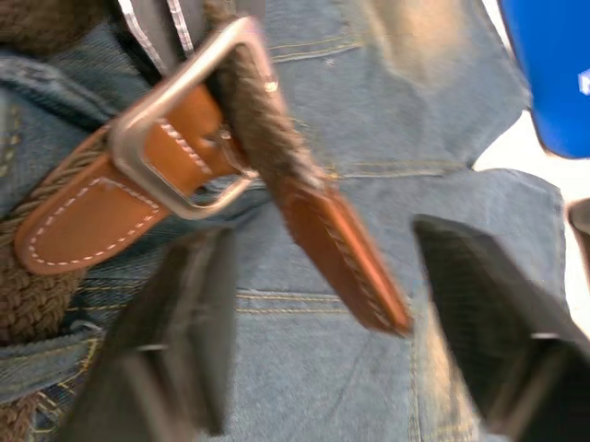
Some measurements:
Depth to the spot at x=56, y=184, please.
[a] 7.6 centimeters
[b] 4.9 centimeters
Answer:
a
Camera-to-spot at x=353, y=280 range?
[a] 1.7 centimeters
[b] 7.9 centimeters
[c] 4.7 centimeters
[d] 2.8 centimeters
Answer:
b
Depth reading at the spot at x=477, y=197?
[a] 31.0 centimeters
[b] 68.0 centimeters
[c] 149.2 centimeters
[d] 327.3 centimeters
Answer:
a
What's the distance to the spot at x=442, y=426 from the camera position?
[a] 12.4 centimeters
[b] 23.8 centimeters
Answer:
b
Depth reading at the spot at x=312, y=347?
[a] 81.7 centimeters
[b] 40.0 centimeters
[c] 166.9 centimeters
[d] 19.6 centimeters
Answer:
d
How big is the depth gap between the spot at x=359, y=36 and the spot at x=179, y=84?
[a] 19.5 centimeters
[b] 10.3 centimeters
[c] 36.7 centimeters
Answer:
a
distance from the spot at x=353, y=280 to the spot at x=56, y=184?
[a] 4.5 centimeters
[b] 9.9 centimeters
[c] 6.7 centimeters
Answer:
c
